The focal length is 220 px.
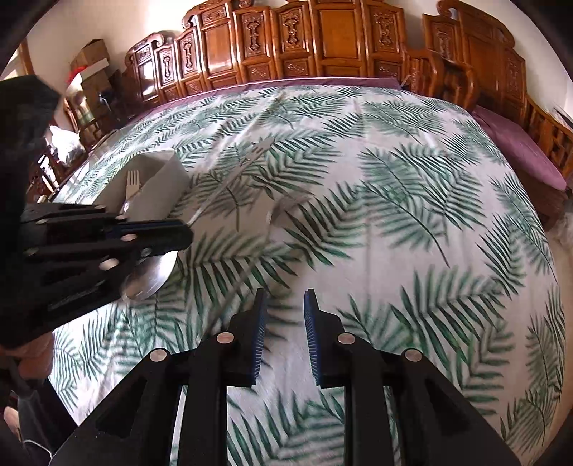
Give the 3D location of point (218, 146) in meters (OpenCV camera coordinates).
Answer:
(-0.112, -0.160, 0.333)

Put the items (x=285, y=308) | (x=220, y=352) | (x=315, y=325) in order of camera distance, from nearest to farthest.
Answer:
(x=220, y=352)
(x=315, y=325)
(x=285, y=308)

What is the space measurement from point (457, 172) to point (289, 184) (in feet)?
0.76

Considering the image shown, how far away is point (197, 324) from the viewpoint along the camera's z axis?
0.544 feet

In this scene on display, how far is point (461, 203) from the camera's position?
0.633ft

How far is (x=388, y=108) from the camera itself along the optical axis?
0.35 metres

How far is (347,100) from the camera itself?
15.19 inches

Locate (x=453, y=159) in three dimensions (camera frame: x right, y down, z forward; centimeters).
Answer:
(24.9, -12.2, 23.9)

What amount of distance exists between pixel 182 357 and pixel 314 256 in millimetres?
139

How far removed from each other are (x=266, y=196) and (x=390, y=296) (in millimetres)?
162

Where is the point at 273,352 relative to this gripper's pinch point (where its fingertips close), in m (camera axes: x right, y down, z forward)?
(-0.010, 0.044, 0.017)

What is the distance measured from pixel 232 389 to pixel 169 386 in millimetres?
98

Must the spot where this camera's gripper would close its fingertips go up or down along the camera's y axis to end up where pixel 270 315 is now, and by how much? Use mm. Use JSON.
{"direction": "down", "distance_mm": 20}

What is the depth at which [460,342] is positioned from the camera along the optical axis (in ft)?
0.39

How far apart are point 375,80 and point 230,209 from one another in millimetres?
1036

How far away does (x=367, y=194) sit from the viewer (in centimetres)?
22.0

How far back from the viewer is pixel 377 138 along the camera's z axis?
28.3 cm

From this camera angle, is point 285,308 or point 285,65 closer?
point 285,308

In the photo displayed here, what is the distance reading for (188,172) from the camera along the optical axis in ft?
0.99

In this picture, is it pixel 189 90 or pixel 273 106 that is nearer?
pixel 273 106

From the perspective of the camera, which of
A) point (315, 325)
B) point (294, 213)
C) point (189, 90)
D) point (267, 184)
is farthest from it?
point (189, 90)

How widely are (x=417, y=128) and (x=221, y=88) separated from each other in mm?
1246

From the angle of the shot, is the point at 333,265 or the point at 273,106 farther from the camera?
the point at 273,106

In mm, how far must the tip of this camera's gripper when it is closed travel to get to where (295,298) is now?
40

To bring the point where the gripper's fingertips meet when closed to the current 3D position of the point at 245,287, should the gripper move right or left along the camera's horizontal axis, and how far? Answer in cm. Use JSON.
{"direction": "left", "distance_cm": 3.5}

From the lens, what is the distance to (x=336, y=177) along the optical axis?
241 millimetres

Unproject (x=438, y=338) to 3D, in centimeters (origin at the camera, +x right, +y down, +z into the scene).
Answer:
(11.7, 7.4, 12.7)
